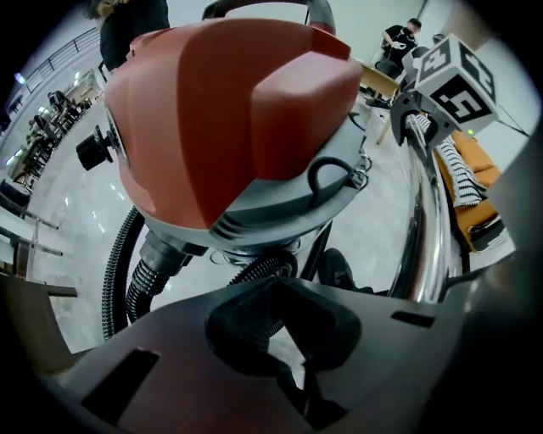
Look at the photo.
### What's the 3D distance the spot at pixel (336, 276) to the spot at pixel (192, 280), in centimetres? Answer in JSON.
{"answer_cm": 43.3}

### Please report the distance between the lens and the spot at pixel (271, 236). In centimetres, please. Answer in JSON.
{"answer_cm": 8.6}

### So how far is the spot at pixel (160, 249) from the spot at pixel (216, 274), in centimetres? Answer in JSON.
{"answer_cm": 27.7}

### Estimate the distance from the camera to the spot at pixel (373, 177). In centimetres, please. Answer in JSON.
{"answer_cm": 57.4}

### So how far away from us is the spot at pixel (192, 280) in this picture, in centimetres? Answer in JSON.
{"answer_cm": 33.1}

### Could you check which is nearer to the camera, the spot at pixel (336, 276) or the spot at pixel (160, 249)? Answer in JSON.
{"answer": "spot at pixel (160, 249)"}

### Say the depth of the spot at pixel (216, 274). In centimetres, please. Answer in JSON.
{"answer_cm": 34.8}

